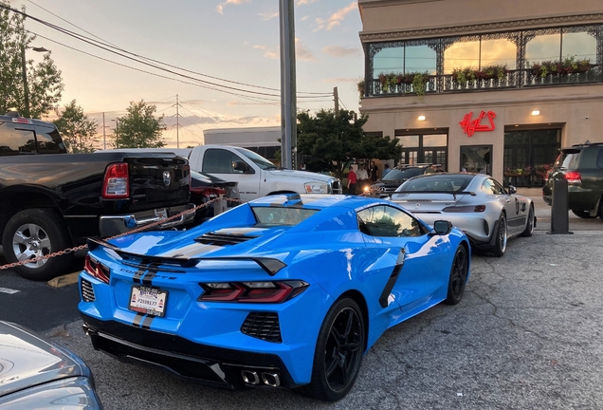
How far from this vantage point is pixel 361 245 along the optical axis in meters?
3.39

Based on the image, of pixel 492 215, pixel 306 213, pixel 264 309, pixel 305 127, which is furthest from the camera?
pixel 305 127

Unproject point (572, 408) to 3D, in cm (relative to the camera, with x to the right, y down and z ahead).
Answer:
(174, 131, 294)

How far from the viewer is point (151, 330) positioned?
2.71 metres

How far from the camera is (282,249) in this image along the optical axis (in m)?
2.91

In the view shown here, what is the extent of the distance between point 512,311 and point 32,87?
19.4 metres

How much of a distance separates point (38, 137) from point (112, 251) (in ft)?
16.3

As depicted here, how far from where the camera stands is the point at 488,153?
904 inches

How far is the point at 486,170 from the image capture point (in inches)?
904

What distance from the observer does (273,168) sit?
10055 mm

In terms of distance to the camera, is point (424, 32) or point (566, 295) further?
point (424, 32)

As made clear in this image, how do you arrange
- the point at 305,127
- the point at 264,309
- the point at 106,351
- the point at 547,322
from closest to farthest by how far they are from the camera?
the point at 264,309, the point at 106,351, the point at 547,322, the point at 305,127

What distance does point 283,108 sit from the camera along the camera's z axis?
39.7 feet

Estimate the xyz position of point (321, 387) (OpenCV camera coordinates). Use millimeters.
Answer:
(126, 1128, 2820)

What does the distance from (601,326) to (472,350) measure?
5.13ft

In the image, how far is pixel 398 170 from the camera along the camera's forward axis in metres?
14.8

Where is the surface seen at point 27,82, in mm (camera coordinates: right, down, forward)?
(-10732, -4817, 17906)

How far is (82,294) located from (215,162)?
7.09 meters

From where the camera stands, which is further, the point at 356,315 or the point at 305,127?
the point at 305,127

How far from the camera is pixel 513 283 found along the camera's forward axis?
238 inches

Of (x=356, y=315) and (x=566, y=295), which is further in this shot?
(x=566, y=295)

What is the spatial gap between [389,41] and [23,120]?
20.1 meters

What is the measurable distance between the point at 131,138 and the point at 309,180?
37.9 m
